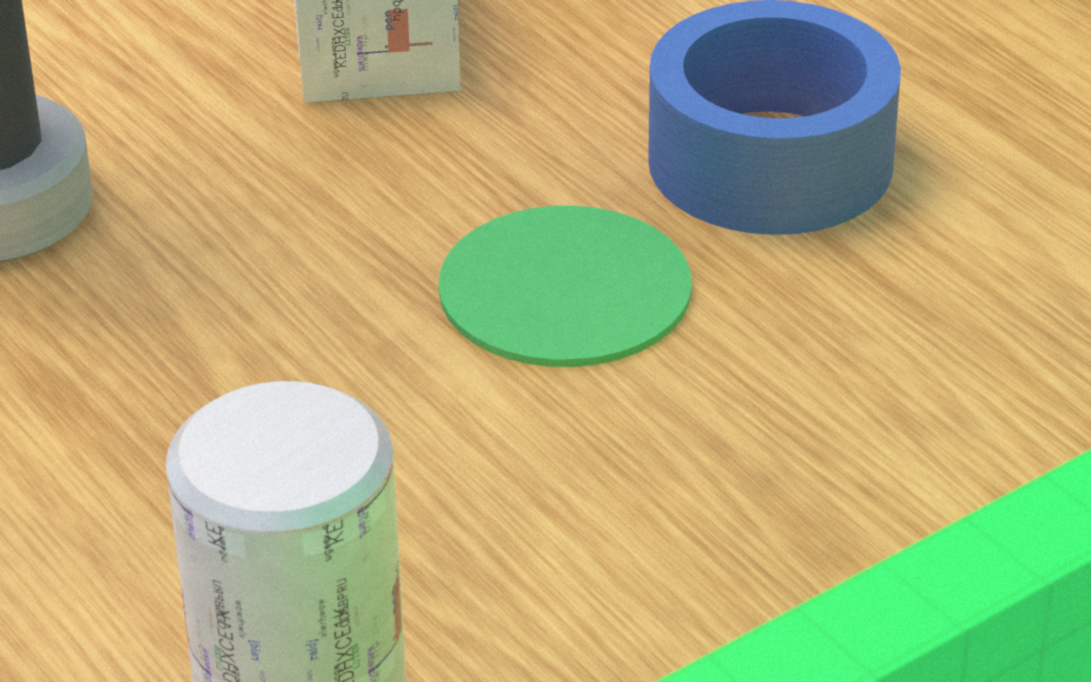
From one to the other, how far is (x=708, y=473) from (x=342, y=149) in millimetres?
257

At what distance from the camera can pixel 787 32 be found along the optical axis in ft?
4.003

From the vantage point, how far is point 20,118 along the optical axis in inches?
45.33

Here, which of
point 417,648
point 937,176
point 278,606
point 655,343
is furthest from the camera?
point 937,176

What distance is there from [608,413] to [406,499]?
0.292ft

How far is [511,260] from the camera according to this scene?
1.158 metres

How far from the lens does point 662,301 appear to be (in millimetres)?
1136

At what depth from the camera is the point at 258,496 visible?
0.818 meters

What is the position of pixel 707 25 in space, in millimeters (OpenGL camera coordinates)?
(68, 133, -1212)

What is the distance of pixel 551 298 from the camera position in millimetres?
1138

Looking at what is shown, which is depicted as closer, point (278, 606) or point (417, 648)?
point (278, 606)

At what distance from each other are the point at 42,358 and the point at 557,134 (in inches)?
9.89

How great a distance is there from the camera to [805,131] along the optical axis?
45.26 inches

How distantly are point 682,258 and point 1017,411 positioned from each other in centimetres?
15.4

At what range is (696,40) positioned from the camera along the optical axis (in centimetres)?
120.4

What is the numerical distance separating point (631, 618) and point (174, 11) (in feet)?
1.462

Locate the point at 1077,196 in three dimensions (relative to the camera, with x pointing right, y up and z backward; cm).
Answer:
(22.1, 6.0, -119.5)

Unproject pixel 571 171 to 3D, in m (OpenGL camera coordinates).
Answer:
(0.011, 0.071, -1.213)

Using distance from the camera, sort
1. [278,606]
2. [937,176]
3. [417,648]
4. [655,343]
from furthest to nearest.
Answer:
[937,176]
[655,343]
[417,648]
[278,606]

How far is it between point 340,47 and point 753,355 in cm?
24.7

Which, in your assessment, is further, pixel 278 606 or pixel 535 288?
pixel 535 288

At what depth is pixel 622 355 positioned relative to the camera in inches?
43.84

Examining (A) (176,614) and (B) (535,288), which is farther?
(B) (535,288)
